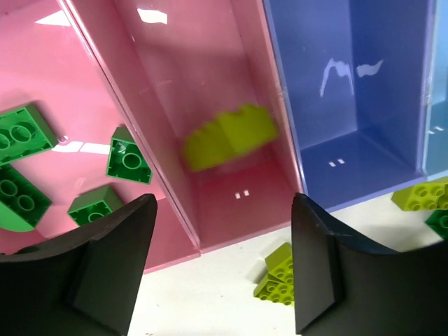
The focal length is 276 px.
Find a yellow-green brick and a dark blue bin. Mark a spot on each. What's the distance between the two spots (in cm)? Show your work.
Yellow-green brick: at (229, 136), depth ≈ 17.1 cm
Dark blue bin: at (350, 105), depth ≈ 21.5 cm
Gap in the image plane ≈ 10.0 cm
Depth gap = 21.5 - 17.1 = 4.4 cm
Distance = sqrt(gap in the image plane^2 + depth gap^2) = sqrt(10.0^2 + 4.4^2) = 10.9 cm
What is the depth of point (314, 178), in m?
0.198
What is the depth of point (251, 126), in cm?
16.8
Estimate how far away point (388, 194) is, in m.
0.272
